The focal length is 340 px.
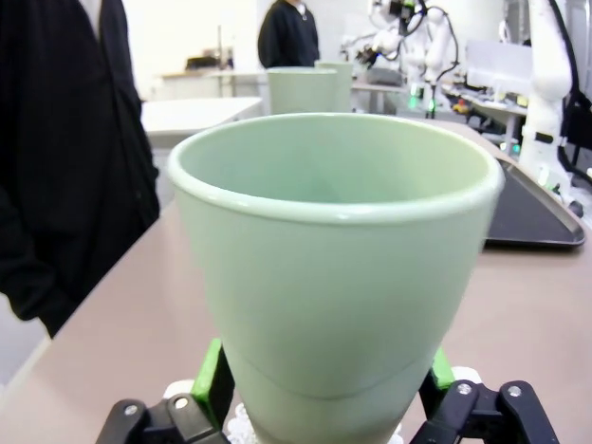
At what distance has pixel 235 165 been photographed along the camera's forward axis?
0.104 m

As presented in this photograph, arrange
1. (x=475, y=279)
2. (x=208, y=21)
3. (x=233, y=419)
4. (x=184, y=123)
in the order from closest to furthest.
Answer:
1. (x=233, y=419)
2. (x=475, y=279)
3. (x=184, y=123)
4. (x=208, y=21)

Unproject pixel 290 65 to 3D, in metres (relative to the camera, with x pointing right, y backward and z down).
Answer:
(-0.037, -2.300, -1.113)

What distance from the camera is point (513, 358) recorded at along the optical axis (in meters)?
0.206

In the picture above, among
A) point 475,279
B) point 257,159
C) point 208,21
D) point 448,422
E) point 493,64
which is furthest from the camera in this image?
point 208,21

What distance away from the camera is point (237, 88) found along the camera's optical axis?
372.9 centimetres

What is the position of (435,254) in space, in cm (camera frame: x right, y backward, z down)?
(2.7, -6.2, 0.6)

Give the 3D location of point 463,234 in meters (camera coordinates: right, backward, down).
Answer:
(0.033, -0.063, 0.002)

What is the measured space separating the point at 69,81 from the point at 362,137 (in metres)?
0.466

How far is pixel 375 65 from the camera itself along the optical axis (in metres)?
2.270

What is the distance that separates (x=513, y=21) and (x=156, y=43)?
17.847 ft

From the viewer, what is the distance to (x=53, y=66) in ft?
1.171

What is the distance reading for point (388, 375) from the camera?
7.7 centimetres

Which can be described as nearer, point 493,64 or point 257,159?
point 257,159

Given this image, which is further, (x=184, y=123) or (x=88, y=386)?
(x=184, y=123)

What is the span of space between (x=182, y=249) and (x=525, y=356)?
12.86 inches

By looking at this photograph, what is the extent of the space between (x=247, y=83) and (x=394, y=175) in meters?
3.928

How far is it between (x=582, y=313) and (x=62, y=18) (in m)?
0.724

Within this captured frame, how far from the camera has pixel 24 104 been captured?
0.339 metres

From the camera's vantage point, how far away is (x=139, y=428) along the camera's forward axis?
79 mm

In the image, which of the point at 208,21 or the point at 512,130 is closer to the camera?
the point at 512,130

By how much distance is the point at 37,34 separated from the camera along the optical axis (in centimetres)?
32.1

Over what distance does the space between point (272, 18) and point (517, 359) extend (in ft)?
8.269
